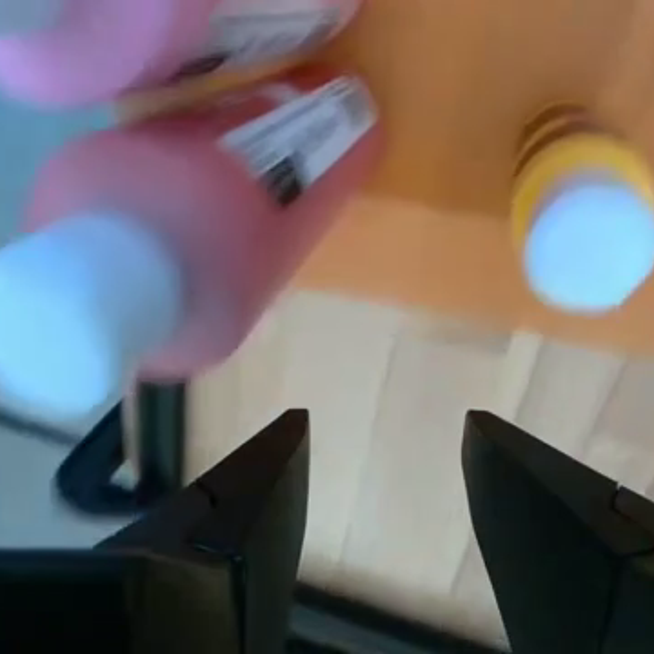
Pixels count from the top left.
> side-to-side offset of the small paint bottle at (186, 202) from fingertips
3.5 cm left.
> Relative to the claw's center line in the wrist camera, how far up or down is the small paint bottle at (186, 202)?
4.2 cm up.
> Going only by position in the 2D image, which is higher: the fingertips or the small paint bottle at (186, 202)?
The small paint bottle at (186, 202).
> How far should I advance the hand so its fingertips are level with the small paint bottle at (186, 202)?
About 0.7 cm.
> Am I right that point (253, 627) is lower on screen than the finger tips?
Yes.
